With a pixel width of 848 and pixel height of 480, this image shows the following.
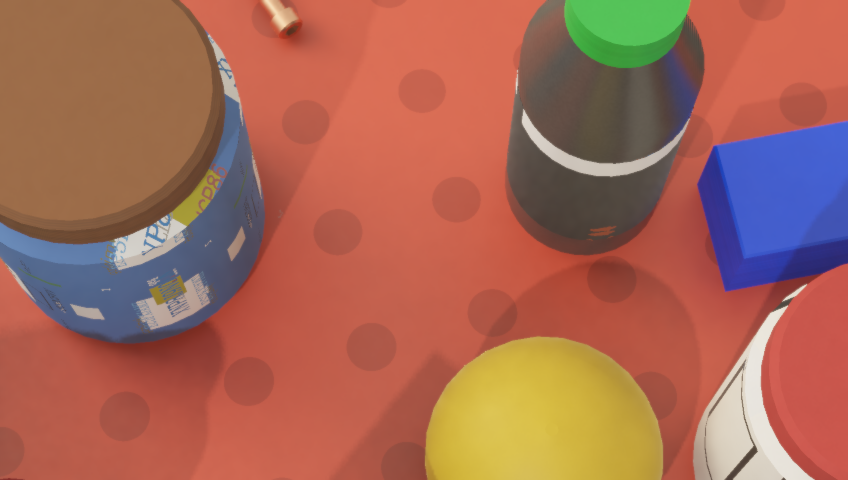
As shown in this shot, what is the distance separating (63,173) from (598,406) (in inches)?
6.00

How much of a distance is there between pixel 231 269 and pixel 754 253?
153 mm

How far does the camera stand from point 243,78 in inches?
22.17

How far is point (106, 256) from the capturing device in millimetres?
454

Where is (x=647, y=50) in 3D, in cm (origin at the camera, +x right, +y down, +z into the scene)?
(5.4, -4.6, 42.5)

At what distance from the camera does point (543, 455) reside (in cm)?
45.7

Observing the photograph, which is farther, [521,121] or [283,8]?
[283,8]

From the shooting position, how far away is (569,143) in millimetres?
463

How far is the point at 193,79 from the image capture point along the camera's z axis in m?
0.450

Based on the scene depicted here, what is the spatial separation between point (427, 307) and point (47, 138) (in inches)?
5.63

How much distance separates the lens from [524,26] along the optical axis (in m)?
0.569

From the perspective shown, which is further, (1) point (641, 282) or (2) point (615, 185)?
(1) point (641, 282)

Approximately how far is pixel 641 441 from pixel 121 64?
0.170 meters

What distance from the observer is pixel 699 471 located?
50.7 centimetres

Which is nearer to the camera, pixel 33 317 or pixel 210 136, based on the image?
pixel 210 136

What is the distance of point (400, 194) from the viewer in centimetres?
55.0

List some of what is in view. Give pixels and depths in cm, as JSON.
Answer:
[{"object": "bottle", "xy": [599, 118], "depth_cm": 45.0}]

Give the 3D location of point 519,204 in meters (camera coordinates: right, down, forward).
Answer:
(0.029, -0.011, 0.534)
